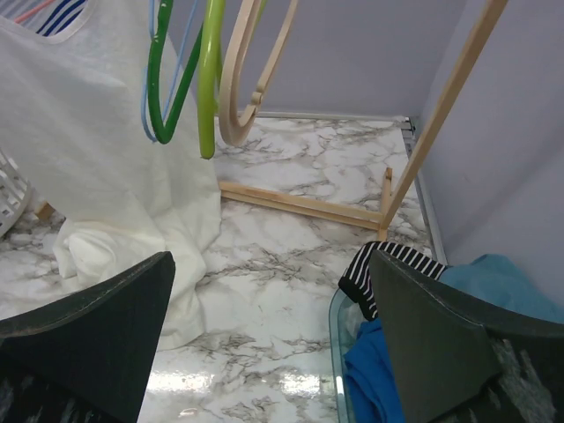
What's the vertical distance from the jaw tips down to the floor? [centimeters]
The drop is 39.0 centimeters.
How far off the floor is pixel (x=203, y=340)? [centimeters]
It's 0.0 centimeters up.
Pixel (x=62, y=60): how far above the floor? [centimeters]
It's 28.6 centimeters up.
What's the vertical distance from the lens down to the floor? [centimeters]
The camera is at 52.3 centimeters.
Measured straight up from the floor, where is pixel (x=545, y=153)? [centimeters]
Its height is 22.3 centimeters.
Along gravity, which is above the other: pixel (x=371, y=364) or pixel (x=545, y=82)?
It's pixel (x=545, y=82).
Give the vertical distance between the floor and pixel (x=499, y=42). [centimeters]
It's 25.2 centimeters up.
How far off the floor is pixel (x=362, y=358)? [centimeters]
It's 5.6 centimeters up.
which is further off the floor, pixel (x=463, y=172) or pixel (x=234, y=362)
Pixel (x=463, y=172) is higher.
